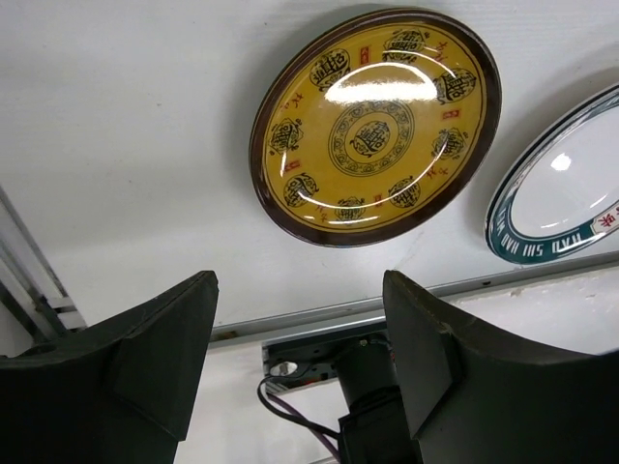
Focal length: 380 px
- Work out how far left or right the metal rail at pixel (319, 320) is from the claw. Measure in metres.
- right: 0.013 metres
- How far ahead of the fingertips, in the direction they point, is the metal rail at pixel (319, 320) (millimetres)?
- 90 millimetres
